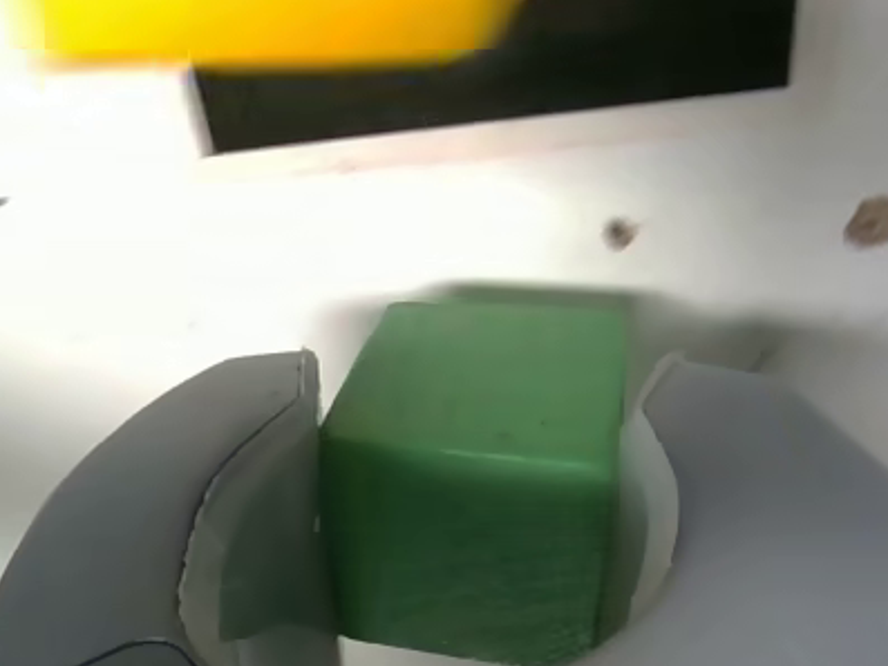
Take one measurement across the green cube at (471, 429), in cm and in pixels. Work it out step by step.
Actual span: about 5.5 cm
Opposite edges: (456, 655), (480, 303)
Span in pixels = sqrt((480 - 456)^2 + (655 - 303)^2) = 353 px
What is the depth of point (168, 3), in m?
0.069
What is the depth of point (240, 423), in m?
0.102
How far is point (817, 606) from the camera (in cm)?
6.8
